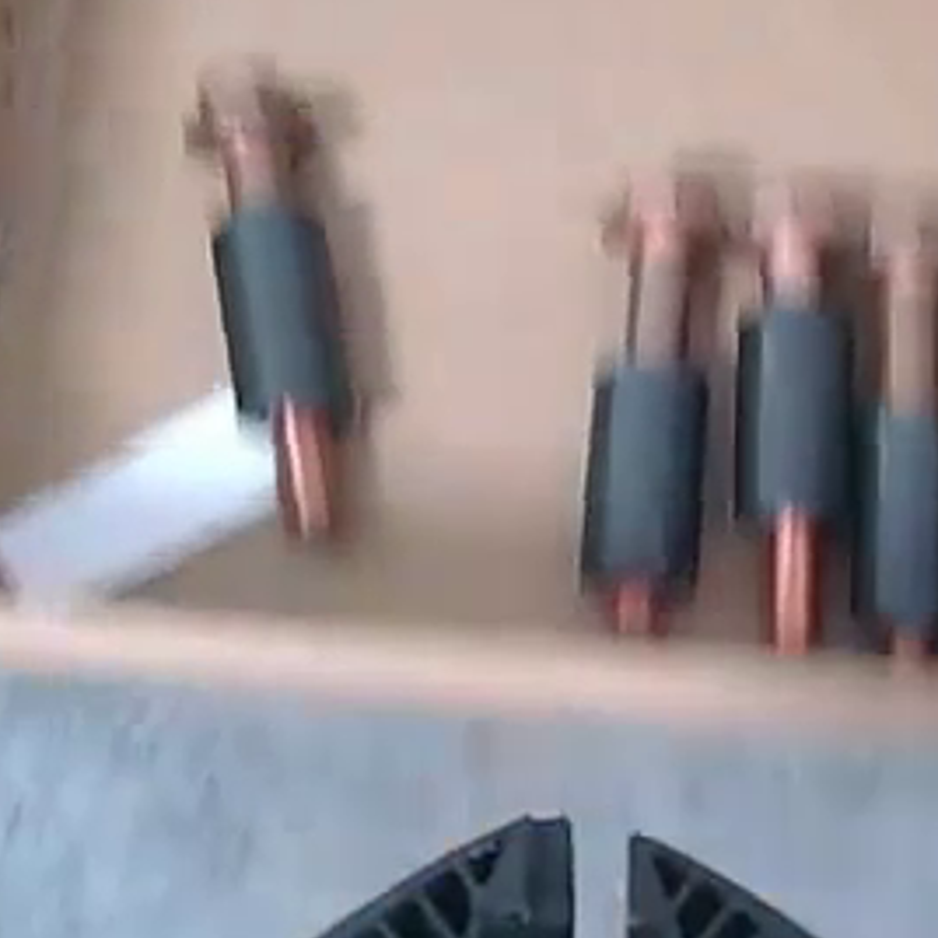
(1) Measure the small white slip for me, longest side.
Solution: 0.046m
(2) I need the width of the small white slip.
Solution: 0.021m
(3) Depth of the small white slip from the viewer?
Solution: 0.250m
